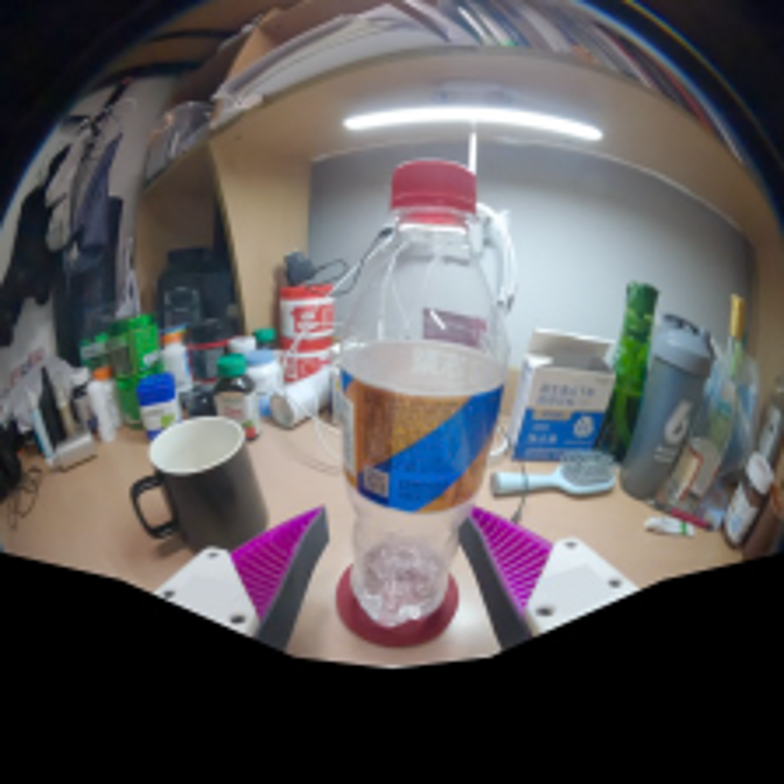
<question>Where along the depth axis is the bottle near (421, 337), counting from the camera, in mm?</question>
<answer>86 mm</answer>
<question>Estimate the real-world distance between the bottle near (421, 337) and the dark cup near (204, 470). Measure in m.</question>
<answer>0.184 m</answer>
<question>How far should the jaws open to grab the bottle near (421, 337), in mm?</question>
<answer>50 mm</answer>
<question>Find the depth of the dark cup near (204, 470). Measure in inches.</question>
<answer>7.1 in</answer>
